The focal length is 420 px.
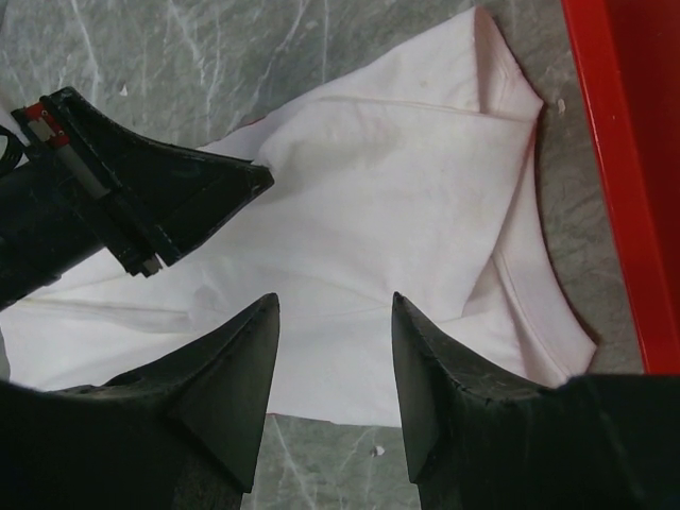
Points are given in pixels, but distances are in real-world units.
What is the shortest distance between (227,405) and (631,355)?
0.24 metres

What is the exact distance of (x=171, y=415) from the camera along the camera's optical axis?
62mm

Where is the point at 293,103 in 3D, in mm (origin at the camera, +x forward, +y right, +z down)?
(291, -38, -104)

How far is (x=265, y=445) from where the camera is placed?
365 mm

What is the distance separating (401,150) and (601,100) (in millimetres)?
130

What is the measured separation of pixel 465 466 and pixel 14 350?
2.155ft

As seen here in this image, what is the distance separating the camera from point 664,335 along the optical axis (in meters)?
0.16

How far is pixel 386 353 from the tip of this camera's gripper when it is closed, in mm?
162

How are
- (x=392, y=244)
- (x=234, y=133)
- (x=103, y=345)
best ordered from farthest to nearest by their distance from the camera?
(x=103, y=345), (x=234, y=133), (x=392, y=244)

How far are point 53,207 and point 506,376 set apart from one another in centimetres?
21.7

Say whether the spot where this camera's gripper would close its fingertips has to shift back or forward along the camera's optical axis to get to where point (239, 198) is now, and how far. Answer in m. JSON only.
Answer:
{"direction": "forward", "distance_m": 0.112}

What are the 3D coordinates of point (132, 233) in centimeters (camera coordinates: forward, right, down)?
(22.0, -11.5, -1.0)

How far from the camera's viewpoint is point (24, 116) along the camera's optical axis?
0.18 meters

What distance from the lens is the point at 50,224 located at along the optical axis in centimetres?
20.2

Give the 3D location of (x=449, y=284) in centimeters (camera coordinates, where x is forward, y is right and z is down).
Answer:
(27.2, 6.6, 2.0)

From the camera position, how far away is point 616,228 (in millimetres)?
163

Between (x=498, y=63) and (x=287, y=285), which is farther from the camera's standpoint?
(x=287, y=285)

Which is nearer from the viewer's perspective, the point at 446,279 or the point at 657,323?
the point at 657,323

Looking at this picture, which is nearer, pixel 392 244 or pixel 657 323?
pixel 657 323

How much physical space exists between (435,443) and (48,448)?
0.06 m

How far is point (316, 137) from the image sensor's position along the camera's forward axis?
28.5cm

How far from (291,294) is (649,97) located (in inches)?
10.14

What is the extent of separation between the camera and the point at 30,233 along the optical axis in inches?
7.84

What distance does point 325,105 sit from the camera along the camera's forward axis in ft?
0.90

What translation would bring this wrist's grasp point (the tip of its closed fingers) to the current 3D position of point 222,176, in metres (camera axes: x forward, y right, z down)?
(0.103, -0.071, -0.064)

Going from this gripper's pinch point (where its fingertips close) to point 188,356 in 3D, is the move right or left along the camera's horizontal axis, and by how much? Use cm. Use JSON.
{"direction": "left", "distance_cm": 2.9}

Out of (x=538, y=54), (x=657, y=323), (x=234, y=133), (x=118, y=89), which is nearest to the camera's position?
(x=657, y=323)
